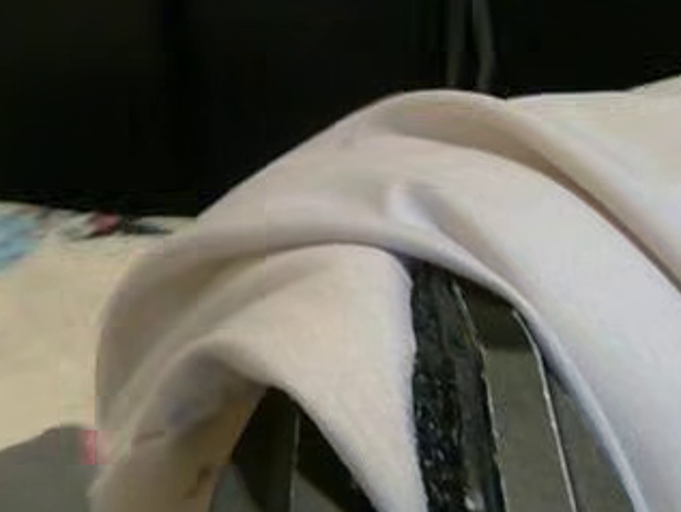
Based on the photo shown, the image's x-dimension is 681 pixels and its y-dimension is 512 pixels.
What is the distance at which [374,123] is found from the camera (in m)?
0.134

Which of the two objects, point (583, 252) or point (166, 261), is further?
point (166, 261)

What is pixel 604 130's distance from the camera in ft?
0.406

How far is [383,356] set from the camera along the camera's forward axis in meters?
0.077

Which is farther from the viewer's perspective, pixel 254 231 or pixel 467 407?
pixel 254 231

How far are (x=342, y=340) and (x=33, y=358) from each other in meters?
0.876

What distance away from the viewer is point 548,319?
0.278 ft

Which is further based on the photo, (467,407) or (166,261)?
(166,261)

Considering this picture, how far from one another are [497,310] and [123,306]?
6.1cm

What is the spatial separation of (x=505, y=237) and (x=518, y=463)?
27 millimetres

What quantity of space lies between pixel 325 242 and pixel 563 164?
1.34 inches

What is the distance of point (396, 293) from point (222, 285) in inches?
1.03

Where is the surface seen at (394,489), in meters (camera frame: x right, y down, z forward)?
(0.004, 0.017, 0.068)

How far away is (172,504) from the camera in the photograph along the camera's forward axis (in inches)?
4.07

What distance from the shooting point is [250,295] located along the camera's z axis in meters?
0.091

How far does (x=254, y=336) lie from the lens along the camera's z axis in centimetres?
8.0

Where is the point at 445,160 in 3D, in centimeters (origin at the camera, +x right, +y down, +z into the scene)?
(1.3, -1.2, 10.9)

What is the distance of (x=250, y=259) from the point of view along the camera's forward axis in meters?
0.103

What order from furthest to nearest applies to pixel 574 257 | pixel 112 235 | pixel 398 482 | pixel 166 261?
pixel 112 235 > pixel 166 261 > pixel 574 257 > pixel 398 482

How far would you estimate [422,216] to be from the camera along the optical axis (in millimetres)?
97

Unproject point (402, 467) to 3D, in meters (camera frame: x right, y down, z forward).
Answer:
(0.005, 0.016, 0.069)

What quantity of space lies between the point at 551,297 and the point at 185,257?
4.7 centimetres

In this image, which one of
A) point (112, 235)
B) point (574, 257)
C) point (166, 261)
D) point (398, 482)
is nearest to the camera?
point (398, 482)
